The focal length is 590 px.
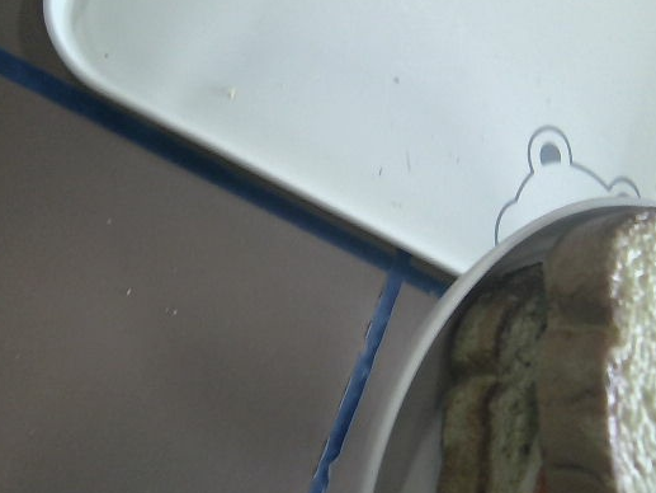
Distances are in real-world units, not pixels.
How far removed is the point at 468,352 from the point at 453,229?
15.1cm

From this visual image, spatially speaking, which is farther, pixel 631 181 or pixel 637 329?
pixel 631 181

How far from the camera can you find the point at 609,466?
0.461 feet

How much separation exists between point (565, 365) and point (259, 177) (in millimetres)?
169

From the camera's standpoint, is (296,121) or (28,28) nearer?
(28,28)

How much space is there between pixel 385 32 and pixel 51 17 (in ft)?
0.528

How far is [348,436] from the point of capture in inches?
11.62

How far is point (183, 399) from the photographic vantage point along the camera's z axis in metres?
0.260

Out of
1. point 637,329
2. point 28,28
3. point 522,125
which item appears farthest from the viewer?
point 522,125

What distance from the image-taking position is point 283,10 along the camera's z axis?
11.28 inches

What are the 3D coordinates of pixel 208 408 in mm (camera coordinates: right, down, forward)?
(-54, 74, 265)

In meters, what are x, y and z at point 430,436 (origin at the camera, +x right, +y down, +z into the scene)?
(0.032, 0.059, 0.184)

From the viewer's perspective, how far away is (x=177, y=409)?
25.9 centimetres

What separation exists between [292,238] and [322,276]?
25 millimetres

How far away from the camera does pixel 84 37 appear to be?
246 millimetres

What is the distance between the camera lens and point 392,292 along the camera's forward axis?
30.9 cm

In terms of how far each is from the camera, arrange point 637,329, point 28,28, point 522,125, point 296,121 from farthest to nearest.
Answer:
point 522,125 > point 296,121 > point 28,28 > point 637,329

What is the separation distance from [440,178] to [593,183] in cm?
11.5

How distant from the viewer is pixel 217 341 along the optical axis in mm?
268

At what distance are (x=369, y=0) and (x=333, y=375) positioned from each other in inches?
7.56

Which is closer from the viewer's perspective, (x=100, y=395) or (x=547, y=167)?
(x=100, y=395)

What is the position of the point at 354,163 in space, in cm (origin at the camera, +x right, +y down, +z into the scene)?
(1.3, -4.2, 30.0)

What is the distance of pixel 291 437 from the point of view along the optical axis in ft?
0.925
